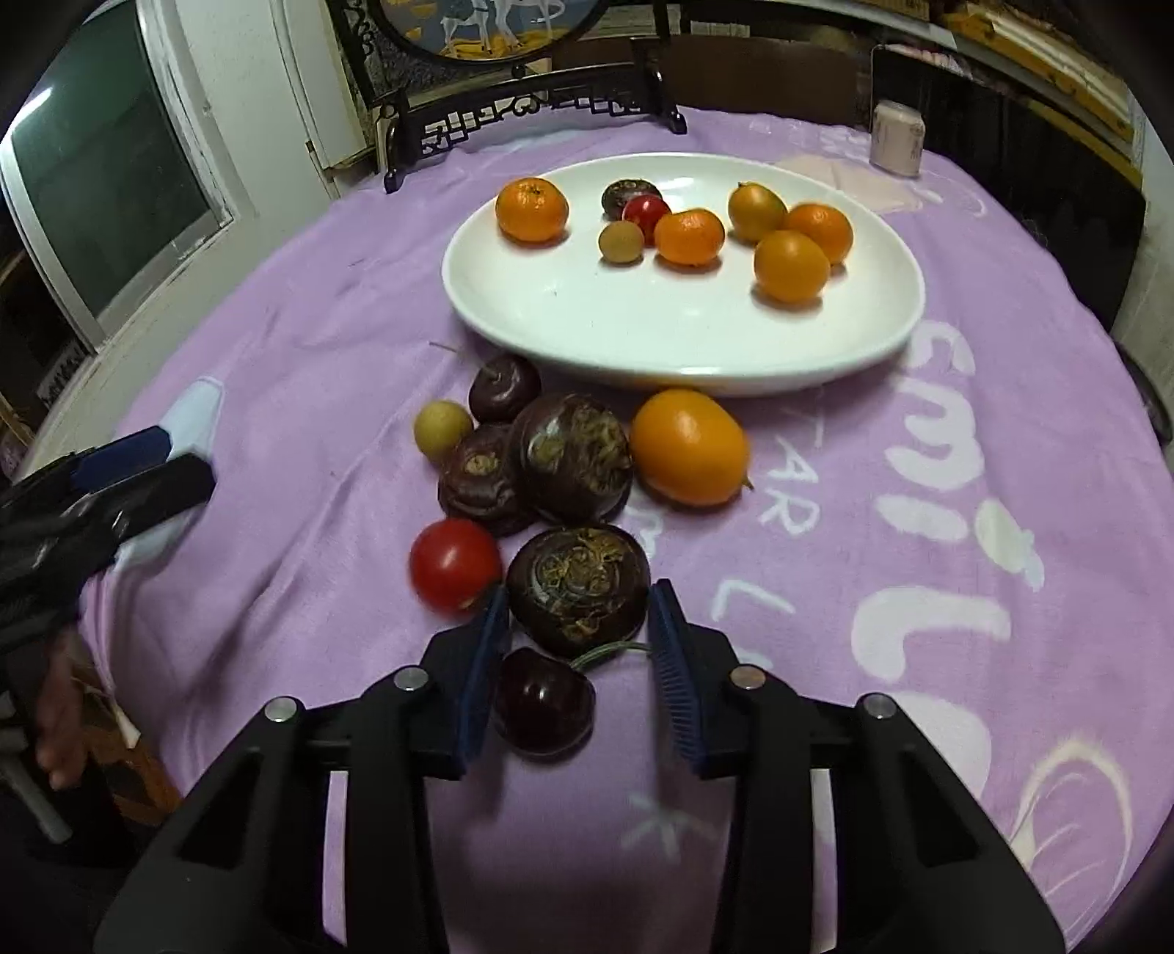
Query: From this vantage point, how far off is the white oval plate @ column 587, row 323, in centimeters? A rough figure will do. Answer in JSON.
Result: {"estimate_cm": 20}
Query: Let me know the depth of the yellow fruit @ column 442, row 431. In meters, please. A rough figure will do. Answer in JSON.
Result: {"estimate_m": 0.16}
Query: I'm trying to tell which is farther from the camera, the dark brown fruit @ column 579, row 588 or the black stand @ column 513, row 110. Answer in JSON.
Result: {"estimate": "black stand"}
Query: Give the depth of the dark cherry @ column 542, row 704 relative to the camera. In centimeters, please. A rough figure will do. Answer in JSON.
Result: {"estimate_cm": 10}
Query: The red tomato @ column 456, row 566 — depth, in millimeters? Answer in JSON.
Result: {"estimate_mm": 122}
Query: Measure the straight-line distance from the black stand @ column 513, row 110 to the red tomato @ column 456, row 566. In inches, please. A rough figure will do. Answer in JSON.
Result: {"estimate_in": 24}
